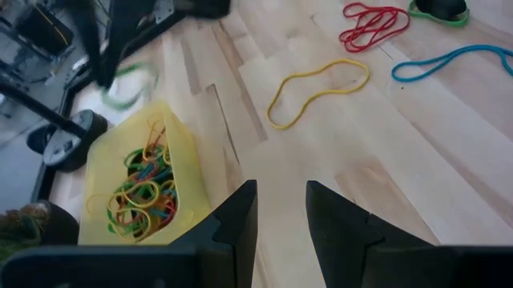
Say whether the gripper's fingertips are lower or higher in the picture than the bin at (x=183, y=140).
lower
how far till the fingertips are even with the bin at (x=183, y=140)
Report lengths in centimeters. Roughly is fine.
~21 centimeters
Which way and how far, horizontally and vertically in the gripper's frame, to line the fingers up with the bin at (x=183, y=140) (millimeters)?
106 millimeters to the left; 49 millimeters down
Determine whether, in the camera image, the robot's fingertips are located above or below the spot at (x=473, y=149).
below
